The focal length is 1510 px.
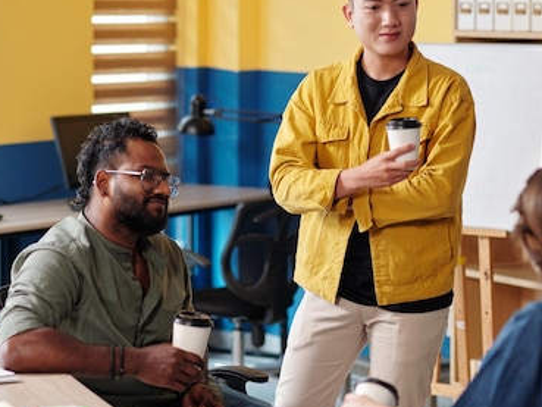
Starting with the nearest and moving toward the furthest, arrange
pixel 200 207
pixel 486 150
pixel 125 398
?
pixel 125 398 < pixel 486 150 < pixel 200 207

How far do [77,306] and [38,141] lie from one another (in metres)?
3.28

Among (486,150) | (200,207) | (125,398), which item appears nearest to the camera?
(125,398)

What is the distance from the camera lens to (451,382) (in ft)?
19.1

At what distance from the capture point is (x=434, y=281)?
397cm

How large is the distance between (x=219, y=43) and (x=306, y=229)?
3.30 m

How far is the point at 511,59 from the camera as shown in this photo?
5450 millimetres

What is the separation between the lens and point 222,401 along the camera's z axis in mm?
3622

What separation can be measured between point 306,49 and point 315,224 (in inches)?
121

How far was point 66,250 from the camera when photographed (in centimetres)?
354

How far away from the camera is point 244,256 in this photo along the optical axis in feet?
20.8

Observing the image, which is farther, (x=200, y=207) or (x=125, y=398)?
(x=200, y=207)

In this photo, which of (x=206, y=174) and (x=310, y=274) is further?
(x=206, y=174)

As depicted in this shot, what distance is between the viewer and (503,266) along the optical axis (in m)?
5.71

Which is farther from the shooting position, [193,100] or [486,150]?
[193,100]

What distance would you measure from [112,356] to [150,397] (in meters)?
0.21

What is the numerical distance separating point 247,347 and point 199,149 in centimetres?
100

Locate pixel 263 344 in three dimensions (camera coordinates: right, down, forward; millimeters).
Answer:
(-32, 609, 6519)

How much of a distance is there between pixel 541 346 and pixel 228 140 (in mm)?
4833

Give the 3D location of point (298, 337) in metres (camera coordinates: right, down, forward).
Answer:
(0.08, 0.36, 4.09)

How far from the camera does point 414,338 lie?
3.95 meters

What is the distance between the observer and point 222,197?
674 centimetres

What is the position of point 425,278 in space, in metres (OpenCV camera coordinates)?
(0.40, 0.20, 3.95)
